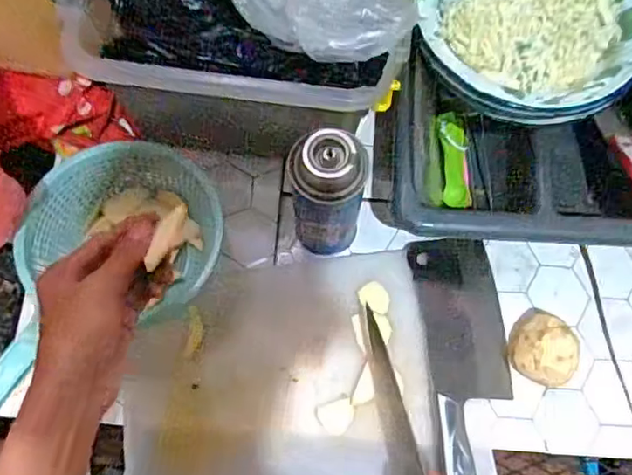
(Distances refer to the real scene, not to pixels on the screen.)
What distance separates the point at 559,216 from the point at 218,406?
1.230ft

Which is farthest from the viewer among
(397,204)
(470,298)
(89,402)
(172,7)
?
(470,298)

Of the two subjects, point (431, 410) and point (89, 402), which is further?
point (431, 410)

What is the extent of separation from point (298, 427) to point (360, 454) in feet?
0.213

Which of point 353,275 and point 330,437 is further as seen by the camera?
point 353,275

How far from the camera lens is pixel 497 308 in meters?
0.576

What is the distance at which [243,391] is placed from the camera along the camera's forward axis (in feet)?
1.823

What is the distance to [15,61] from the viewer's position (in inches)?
21.07

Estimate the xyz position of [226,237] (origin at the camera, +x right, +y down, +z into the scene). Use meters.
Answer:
(-0.096, 0.000, 0.597)

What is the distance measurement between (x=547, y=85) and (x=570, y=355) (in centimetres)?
24.9

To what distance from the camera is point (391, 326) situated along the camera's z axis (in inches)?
22.24

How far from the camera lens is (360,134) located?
0.635 metres

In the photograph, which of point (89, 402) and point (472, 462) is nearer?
point (89, 402)

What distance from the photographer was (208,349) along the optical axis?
55.9 centimetres

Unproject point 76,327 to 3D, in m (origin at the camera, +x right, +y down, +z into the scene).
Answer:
(-0.146, 0.055, 0.340)

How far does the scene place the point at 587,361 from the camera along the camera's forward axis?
56.0 centimetres

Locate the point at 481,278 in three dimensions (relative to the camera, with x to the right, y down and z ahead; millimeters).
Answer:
(173, 43, 584)

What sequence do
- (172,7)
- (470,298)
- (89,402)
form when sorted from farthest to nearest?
(470,298)
(172,7)
(89,402)

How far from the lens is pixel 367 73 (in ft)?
1.416

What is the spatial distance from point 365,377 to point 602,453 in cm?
23.9

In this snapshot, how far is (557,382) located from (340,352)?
0.682 ft

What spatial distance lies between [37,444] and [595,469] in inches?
19.63

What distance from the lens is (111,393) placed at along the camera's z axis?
1.158 feet
